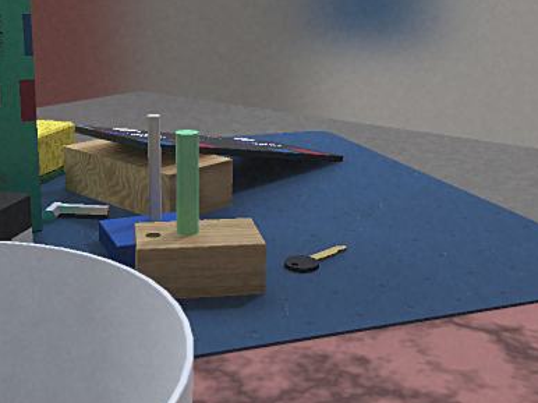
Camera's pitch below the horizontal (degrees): 17
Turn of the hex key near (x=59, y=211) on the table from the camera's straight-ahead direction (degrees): 86
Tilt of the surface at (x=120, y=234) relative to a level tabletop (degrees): 1
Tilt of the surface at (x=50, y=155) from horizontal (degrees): 90
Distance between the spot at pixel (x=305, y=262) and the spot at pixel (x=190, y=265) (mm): 77
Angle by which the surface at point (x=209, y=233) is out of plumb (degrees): 90
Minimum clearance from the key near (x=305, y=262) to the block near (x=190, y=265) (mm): 18
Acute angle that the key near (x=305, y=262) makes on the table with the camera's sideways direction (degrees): 37
